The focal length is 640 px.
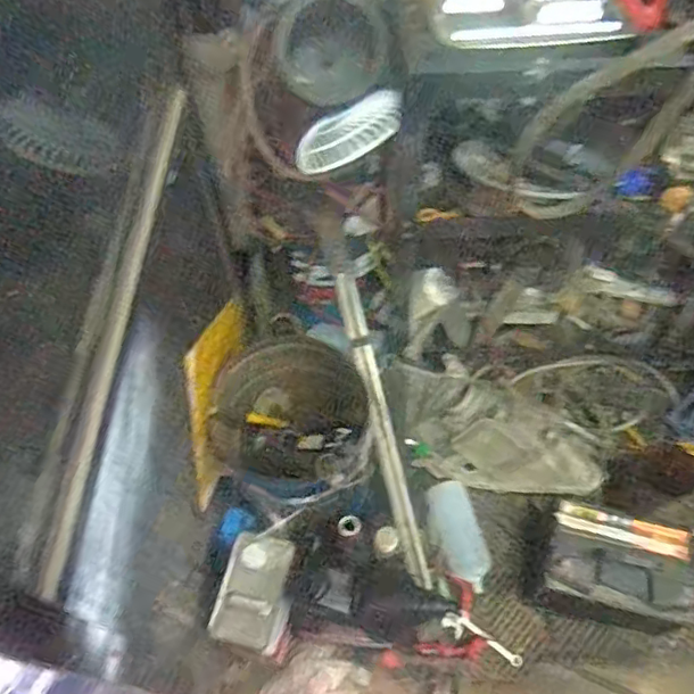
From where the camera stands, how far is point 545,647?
1254mm

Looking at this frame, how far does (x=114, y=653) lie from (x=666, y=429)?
124.8cm

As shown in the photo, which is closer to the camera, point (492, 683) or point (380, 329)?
point (492, 683)

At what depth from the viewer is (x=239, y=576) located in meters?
1.102

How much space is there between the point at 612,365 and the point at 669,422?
0.175 m

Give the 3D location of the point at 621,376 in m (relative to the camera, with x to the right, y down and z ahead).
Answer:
(0.647, 0.068, 1.503)

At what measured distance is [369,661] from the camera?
1.245 metres

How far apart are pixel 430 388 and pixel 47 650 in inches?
39.02

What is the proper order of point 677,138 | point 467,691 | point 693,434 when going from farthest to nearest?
point 693,434 > point 467,691 > point 677,138

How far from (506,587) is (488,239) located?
0.725m

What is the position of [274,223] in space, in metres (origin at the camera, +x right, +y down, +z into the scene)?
(-0.150, -0.256, 1.327)

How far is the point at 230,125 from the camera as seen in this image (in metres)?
1.154

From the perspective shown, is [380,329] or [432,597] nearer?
[432,597]

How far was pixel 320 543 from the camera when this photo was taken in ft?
3.842

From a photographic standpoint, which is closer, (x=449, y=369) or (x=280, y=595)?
(x=280, y=595)

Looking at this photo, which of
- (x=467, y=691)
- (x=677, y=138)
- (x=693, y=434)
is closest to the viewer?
(x=677, y=138)

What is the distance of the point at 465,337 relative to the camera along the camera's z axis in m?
1.469

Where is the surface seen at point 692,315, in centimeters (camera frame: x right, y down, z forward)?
(75.9, -6.9, 140.4)

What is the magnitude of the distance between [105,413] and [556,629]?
1006 millimetres

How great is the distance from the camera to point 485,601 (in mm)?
1314

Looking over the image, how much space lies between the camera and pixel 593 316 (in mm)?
1466

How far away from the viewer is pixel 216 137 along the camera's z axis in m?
1.147

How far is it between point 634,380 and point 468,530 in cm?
53.6
